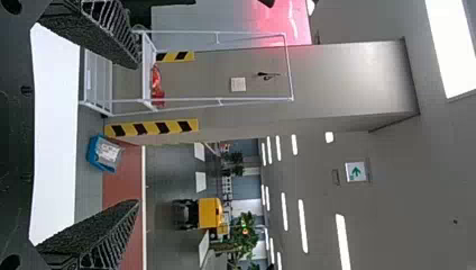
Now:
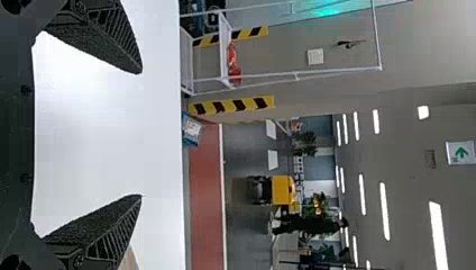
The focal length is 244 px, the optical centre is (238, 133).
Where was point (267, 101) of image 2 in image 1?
[191, 125]
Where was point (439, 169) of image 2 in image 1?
[342, 186]
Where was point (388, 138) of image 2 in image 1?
[304, 159]
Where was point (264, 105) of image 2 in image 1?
[188, 128]
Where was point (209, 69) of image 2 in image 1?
[130, 89]
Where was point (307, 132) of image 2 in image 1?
[235, 152]
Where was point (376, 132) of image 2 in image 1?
[294, 153]
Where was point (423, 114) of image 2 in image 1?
[329, 138]
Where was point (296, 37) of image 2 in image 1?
[221, 65]
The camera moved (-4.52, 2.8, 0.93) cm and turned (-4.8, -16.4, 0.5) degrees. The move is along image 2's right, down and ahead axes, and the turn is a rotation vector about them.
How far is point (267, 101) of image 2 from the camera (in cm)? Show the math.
Match in image 1: (191, 125)
Lens distortion: small
Corrected for the turn = (191, 125) rotated by (4.8, 16.4, -0.5) degrees = (261, 105)
Disparity in x = 261 - 267 = -6 px, too small to triangulate
Depth: about 206.3 cm
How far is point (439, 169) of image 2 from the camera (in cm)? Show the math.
Match in image 1: (342, 186)
Lens distortion: small
Corrected for the turn = (342, 186) rotated by (4.8, 16.4, -0.5) degrees = (437, 171)
Disparity in x = 437 - 439 = -2 px, too small to triangulate
Depth: about 315.0 cm
